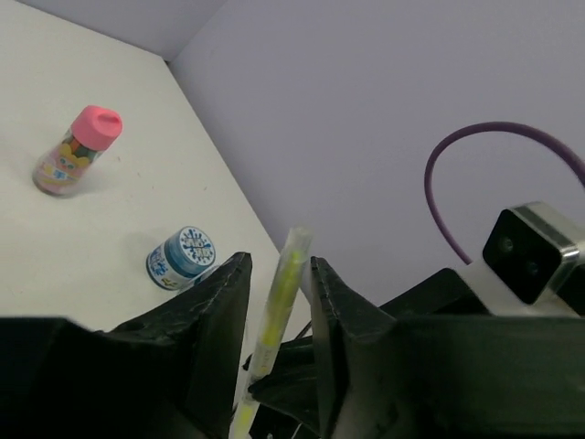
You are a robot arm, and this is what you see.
(1) Determine whether point column 485, row 120 is positioned at a distance of less than 100 cm from the camera. Answer yes or no.
Solution: yes
(2) Point column 343, row 290 is how far from the camera?
Solution: 10.3 cm.
(3) What's the camera's distance to point column 181, row 262?
Solution: Roughly 45.9 cm from the viewpoint.
